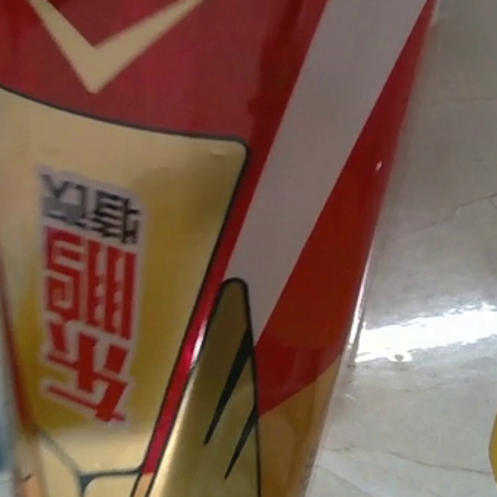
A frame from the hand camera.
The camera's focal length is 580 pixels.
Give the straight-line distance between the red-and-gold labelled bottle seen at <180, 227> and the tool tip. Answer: From the fingertips, the distance to the red-and-gold labelled bottle seen at <180, 227> comes to 41 millimetres.
